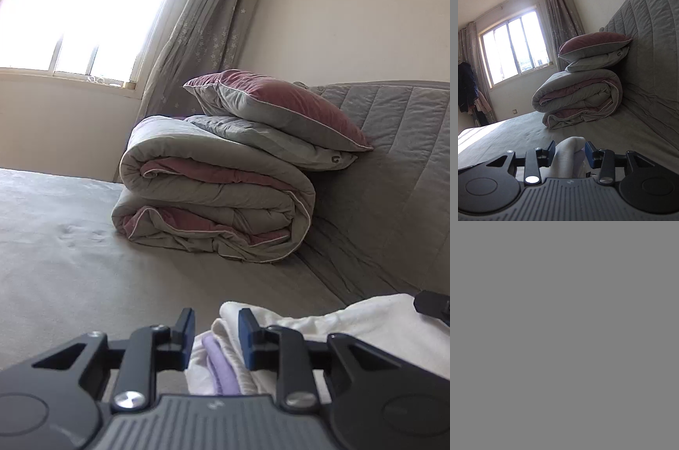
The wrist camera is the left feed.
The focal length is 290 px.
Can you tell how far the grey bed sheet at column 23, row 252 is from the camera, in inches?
18.3 inches
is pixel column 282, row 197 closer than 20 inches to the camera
No
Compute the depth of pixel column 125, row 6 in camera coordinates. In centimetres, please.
174.8 centimetres
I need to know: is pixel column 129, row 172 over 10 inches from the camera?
Yes
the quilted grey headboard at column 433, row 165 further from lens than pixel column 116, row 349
Yes
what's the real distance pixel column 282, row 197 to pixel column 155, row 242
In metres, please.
0.337 metres
